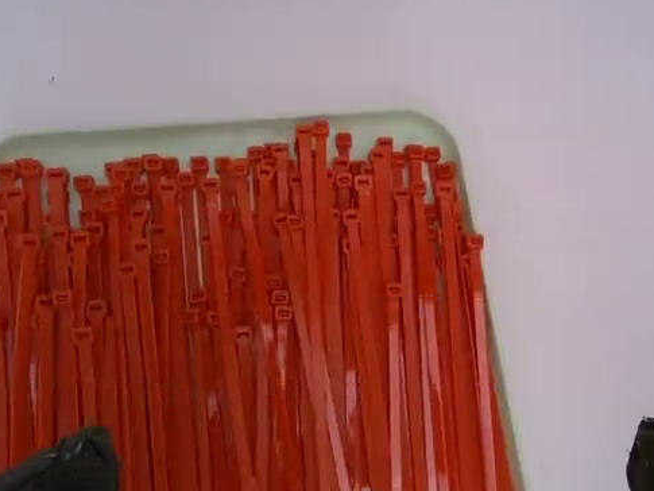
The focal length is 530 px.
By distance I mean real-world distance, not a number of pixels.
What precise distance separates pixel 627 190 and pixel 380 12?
0.195 meters

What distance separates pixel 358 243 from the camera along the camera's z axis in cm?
28.3

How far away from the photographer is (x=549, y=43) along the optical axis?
34.4cm

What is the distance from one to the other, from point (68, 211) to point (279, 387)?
14.2cm

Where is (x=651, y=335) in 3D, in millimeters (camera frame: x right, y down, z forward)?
(194, 53, 295)

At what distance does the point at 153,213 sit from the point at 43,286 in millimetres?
62

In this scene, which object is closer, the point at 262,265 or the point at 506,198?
the point at 262,265

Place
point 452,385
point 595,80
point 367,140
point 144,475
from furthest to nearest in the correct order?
point 595,80
point 367,140
point 452,385
point 144,475

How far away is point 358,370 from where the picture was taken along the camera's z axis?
271mm

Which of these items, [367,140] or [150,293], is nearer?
[150,293]

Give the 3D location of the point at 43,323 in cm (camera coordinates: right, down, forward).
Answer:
(-13.5, 3.7, 26.1)

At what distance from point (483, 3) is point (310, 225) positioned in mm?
201

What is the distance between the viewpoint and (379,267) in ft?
0.933

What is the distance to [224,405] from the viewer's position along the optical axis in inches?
10.33

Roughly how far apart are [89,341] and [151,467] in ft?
0.219

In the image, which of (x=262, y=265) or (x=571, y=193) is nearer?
(x=262, y=265)

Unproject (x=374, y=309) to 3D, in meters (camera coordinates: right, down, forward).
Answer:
(0.025, 0.034, 0.280)

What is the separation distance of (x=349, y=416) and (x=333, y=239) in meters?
0.092

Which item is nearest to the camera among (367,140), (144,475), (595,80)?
(144,475)

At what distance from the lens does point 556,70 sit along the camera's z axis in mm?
339

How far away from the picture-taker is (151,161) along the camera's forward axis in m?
0.291

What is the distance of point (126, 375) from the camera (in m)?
0.262

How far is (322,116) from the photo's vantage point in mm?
305
